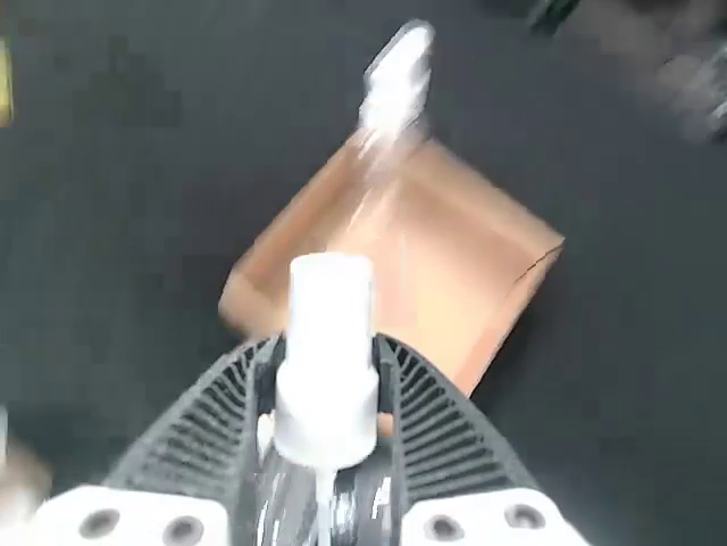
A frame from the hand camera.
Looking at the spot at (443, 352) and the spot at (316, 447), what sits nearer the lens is the spot at (316, 447).
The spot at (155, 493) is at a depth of 80 mm.
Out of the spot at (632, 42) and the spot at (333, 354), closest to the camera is the spot at (333, 354).
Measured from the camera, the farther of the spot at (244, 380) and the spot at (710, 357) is the spot at (710, 357).
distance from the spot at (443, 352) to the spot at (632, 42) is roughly 1375 mm
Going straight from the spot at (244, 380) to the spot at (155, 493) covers 32 mm.
